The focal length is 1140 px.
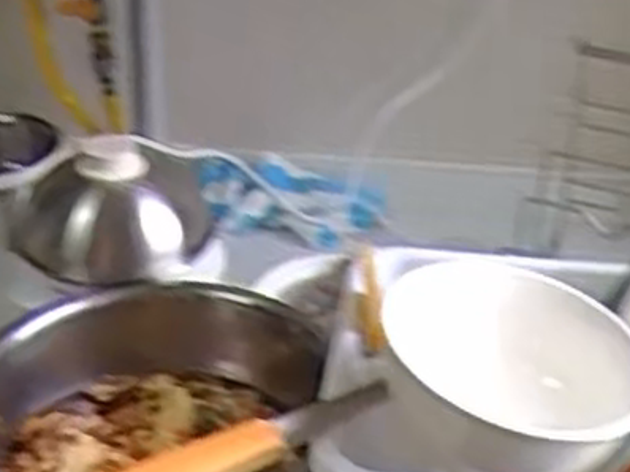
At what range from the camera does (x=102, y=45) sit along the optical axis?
3.454 ft

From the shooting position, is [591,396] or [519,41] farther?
[519,41]

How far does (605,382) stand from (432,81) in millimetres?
546

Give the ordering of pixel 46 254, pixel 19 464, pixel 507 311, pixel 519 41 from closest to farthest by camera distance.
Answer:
pixel 507 311 < pixel 19 464 < pixel 46 254 < pixel 519 41

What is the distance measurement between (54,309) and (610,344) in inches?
16.51

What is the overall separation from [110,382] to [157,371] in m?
0.035

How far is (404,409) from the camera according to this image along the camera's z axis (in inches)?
25.46

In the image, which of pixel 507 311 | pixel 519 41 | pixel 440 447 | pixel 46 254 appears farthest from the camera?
pixel 519 41

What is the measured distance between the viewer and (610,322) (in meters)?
0.672

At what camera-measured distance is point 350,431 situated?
0.653m

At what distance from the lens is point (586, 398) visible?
667mm

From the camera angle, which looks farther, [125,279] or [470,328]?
[125,279]

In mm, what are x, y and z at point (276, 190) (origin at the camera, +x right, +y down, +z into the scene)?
(-37, -44, 1114)

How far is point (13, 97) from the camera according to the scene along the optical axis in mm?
1116

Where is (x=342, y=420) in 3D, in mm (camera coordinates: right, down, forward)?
(16, 106, 659)

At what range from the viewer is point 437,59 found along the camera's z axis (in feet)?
3.733

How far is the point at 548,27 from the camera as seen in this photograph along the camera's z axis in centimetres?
108.0

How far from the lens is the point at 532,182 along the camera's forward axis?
1.121 metres

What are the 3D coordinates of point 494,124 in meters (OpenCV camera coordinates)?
(0.180, -0.112, 1.123)

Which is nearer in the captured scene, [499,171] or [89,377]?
[89,377]

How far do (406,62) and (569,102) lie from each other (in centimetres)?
19.4

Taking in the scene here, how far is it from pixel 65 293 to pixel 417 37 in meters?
0.451

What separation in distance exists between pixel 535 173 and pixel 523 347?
455 mm
